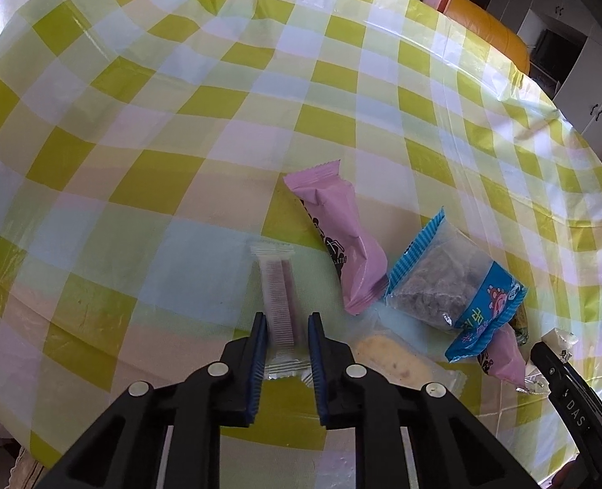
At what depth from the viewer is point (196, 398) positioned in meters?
0.059

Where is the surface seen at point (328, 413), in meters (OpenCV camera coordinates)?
(0.008, 0.047, 0.062)

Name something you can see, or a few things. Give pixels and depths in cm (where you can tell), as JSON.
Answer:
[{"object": "checked tablecloth", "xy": [161, 146], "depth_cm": 17.5}, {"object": "slim clear-wrapped stick snack", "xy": [277, 298]}]

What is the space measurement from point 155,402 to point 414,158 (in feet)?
0.886

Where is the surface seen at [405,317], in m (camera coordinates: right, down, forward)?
(0.064, 0.043, 0.144)

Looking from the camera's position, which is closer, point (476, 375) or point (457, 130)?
point (476, 375)

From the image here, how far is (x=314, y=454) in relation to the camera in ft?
0.319

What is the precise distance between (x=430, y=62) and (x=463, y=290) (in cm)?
38.8

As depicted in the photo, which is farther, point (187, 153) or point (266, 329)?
point (187, 153)

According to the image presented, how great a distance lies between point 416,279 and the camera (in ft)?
0.437

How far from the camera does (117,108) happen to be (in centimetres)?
17.9

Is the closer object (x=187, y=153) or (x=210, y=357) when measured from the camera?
(x=210, y=357)

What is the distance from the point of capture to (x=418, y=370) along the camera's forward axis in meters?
0.112

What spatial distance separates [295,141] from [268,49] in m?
0.188

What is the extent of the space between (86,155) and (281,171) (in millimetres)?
173

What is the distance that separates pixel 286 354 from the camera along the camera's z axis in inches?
4.42

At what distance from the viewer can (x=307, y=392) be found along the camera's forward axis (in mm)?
113

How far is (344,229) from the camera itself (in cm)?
13.0
